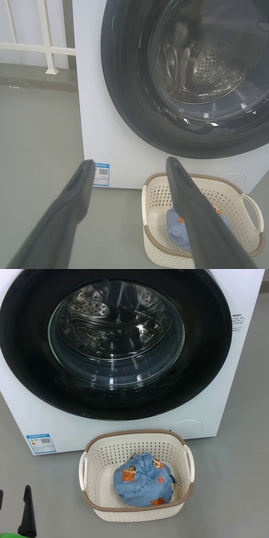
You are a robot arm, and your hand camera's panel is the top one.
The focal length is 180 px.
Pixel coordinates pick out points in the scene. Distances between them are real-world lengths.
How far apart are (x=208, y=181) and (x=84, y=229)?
0.39 metres

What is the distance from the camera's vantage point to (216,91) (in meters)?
0.47

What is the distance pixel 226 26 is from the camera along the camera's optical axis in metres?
0.38

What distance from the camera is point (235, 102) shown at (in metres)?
0.47

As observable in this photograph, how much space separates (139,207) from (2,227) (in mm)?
393

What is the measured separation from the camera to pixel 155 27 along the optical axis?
352 mm

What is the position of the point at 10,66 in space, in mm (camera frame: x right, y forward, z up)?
(-874, 1303, 477)

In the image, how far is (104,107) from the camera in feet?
1.45

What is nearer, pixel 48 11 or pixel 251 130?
pixel 251 130

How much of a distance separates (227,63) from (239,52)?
3.2 centimetres

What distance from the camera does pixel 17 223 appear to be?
500 millimetres

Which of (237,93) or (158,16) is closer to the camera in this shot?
(158,16)

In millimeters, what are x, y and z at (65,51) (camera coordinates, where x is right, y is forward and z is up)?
(-436, 1182, 526)

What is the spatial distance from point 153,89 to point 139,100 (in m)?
0.04

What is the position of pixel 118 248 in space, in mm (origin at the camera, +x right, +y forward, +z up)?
(-44, 477, -308)

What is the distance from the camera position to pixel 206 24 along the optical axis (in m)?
0.38

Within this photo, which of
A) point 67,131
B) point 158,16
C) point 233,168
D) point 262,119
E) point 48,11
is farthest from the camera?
point 48,11

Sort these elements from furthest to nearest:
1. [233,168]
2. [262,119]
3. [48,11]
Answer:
[48,11] → [233,168] → [262,119]

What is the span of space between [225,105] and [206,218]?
1.546 ft

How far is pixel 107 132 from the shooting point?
1.581ft

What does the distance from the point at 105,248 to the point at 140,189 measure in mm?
221

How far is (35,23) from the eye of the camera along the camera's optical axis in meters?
1.10

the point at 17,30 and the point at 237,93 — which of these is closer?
the point at 237,93
